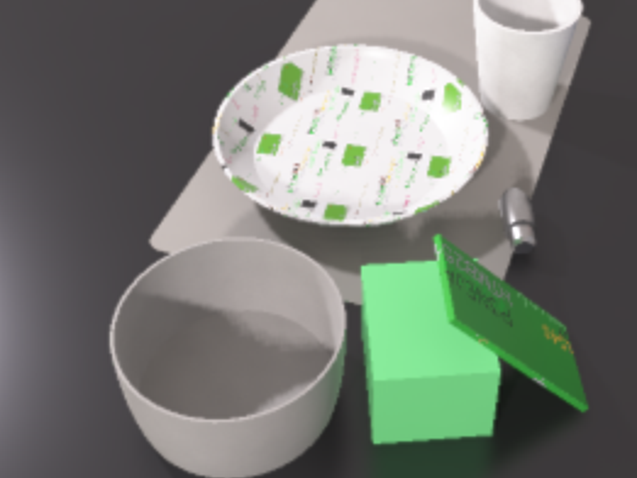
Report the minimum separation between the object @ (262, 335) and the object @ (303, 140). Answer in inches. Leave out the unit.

2

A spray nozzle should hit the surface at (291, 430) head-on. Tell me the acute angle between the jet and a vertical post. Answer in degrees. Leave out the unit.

86

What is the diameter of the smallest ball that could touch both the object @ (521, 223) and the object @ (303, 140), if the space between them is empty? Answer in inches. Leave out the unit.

1

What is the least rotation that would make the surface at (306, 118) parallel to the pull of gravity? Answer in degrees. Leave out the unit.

90

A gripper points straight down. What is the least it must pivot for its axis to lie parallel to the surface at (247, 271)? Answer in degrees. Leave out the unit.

4

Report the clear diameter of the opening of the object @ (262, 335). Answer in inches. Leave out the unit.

5

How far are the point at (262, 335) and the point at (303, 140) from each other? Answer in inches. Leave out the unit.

7

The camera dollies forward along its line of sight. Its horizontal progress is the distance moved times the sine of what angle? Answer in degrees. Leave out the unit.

43

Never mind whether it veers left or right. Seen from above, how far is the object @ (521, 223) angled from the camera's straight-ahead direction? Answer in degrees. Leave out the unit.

1

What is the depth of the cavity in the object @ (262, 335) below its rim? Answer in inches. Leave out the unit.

2

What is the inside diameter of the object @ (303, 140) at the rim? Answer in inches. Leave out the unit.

7

